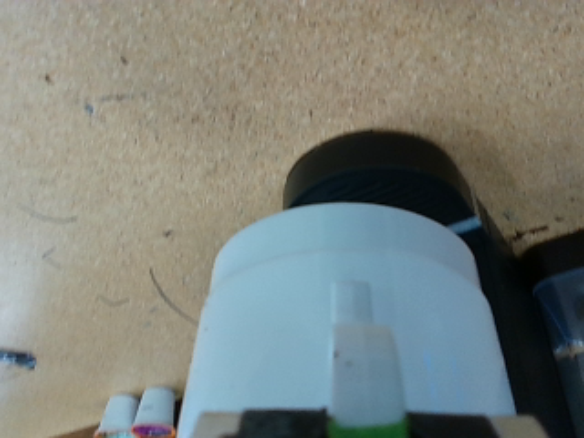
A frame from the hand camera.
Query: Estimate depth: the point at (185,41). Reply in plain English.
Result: Roughly 0.288m from the viewpoint.
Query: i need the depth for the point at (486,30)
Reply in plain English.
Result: I'd say 0.281m.
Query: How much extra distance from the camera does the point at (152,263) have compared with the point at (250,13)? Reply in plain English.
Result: Roughly 0.172m.
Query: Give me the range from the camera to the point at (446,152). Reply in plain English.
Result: It's 0.347m away.
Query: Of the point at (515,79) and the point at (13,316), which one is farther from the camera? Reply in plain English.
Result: The point at (13,316), by depth.
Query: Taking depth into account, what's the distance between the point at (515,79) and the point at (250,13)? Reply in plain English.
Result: My estimate is 0.146m.
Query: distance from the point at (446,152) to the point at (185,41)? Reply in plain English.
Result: Roughly 0.168m.
